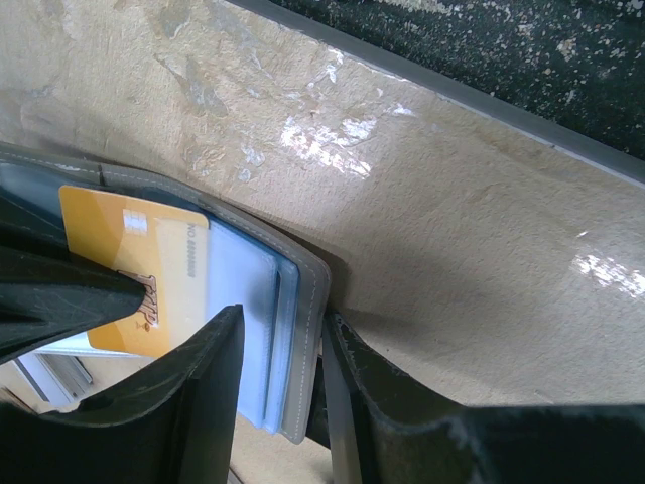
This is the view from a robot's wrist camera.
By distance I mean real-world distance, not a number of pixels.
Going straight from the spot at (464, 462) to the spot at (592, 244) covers 9 centimeters.
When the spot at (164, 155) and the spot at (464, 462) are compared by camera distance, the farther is the spot at (164, 155).
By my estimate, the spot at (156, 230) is 15 centimeters from the camera.
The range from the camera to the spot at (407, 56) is 12 centimeters.
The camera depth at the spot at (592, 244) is 10 centimeters.
